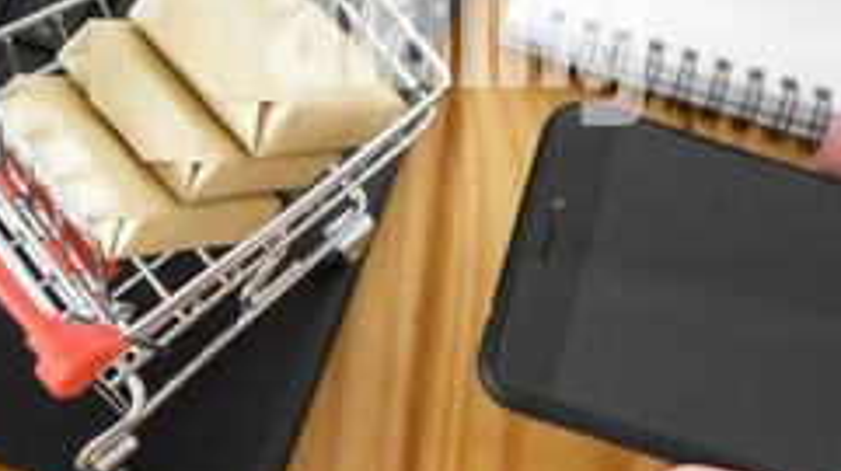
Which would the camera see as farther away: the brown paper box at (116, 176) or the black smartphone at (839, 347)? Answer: black smartphone
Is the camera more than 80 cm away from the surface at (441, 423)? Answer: nope
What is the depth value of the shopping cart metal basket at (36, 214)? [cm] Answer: 43.0
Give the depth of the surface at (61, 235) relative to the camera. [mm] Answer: 429
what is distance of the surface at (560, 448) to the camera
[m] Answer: 0.499
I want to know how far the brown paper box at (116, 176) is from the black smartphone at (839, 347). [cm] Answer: 17.0
